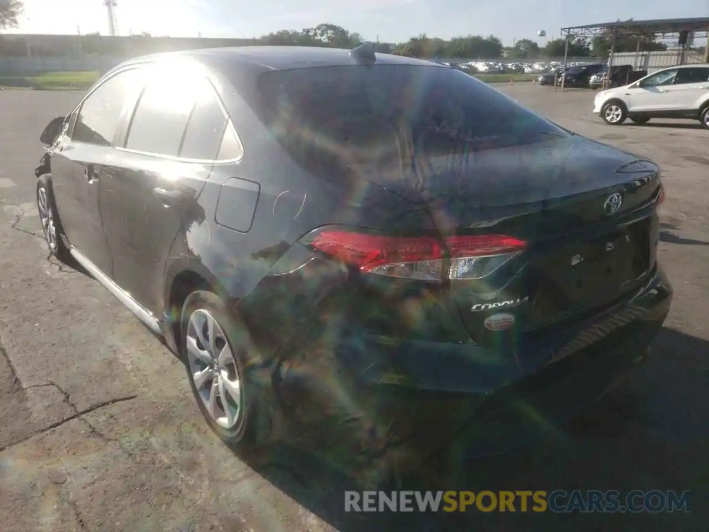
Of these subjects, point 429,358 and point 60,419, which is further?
point 60,419

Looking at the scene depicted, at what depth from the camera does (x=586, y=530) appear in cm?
235

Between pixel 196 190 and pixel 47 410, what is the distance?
4.80 feet

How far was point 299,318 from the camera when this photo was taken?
2139 mm

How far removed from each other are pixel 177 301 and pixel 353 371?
1261 mm

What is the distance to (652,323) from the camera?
8.55ft

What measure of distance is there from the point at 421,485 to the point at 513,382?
79cm

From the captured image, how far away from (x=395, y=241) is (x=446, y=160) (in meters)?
0.57

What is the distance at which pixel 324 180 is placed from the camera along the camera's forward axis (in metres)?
2.16

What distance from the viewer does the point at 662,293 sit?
2.67 m

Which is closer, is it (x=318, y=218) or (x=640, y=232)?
(x=318, y=218)

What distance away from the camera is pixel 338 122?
8.27 ft

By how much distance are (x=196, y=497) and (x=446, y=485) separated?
1048 millimetres

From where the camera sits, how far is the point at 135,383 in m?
3.37

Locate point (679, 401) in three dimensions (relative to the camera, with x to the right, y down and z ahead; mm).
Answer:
(1675, 698, 3121)

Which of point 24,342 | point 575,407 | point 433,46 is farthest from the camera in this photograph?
point 433,46

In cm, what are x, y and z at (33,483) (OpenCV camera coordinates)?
(-138, 93, 260)

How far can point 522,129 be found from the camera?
292 cm

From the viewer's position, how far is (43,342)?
12.6 feet

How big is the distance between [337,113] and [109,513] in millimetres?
1884

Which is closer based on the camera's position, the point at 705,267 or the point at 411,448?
the point at 411,448

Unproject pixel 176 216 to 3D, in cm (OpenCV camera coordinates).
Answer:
(-82, -23, 279)

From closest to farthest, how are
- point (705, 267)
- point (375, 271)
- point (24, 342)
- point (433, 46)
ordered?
point (375, 271) → point (24, 342) → point (705, 267) → point (433, 46)
